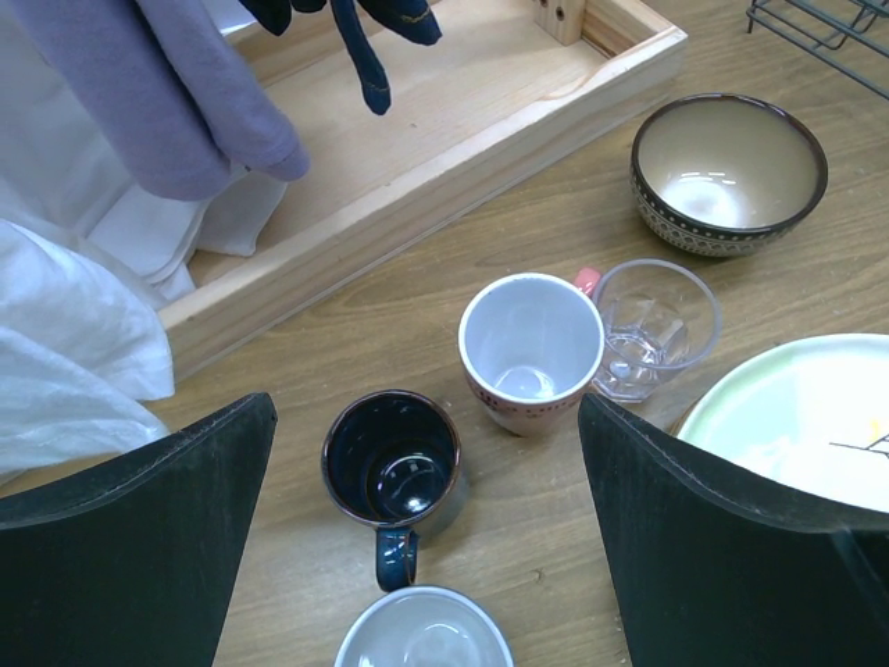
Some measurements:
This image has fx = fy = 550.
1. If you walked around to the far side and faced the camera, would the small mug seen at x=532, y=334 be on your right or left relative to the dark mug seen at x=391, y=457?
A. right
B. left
B. left
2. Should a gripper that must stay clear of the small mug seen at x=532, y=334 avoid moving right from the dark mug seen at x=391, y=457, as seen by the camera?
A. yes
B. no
A. yes
